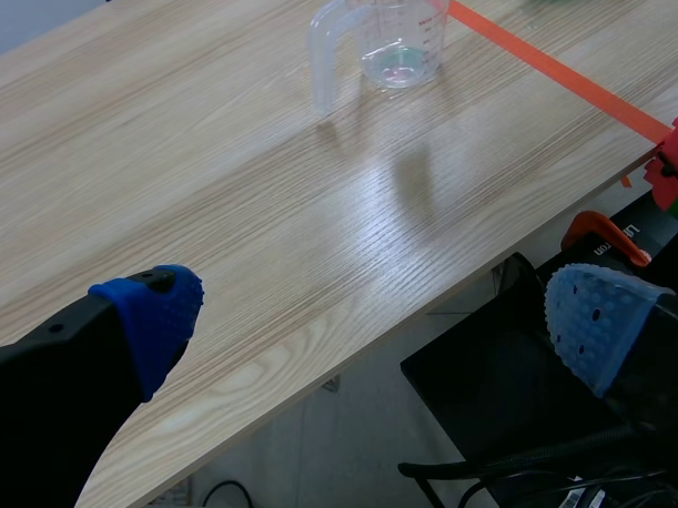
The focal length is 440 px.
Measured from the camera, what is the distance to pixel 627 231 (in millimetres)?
517

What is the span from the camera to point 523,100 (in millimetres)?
367

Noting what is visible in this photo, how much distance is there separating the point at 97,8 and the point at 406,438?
91.2 cm

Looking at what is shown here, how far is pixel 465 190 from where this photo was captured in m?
0.332

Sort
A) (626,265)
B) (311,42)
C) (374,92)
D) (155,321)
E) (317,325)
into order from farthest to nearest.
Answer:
(626,265) → (374,92) → (311,42) → (317,325) → (155,321)

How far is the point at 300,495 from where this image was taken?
89.1 cm

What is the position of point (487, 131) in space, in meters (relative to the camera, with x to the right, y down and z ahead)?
(0.121, -0.100, 0.357)

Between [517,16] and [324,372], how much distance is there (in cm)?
38.1

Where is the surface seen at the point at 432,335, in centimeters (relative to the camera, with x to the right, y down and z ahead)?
(21.5, 18.8, 100.2)

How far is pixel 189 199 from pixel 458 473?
0.380 meters

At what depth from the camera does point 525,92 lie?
37.1cm

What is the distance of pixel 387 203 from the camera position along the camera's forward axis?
0.338m

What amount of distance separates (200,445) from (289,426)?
74.3 cm

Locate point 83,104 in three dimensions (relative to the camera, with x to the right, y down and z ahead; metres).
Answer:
(-0.277, -0.162, 0.474)

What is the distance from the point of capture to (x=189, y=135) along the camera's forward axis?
0.418 meters

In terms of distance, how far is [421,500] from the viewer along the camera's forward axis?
33.37 inches

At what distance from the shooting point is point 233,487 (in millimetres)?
922

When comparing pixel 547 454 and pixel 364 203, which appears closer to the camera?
pixel 364 203

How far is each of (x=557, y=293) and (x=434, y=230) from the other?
0.710ft

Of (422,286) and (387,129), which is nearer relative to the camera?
(422,286)

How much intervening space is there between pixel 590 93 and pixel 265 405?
0.351 metres

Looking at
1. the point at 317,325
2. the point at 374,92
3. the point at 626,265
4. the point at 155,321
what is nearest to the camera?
the point at 155,321

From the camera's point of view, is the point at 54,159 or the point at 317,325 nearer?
the point at 317,325
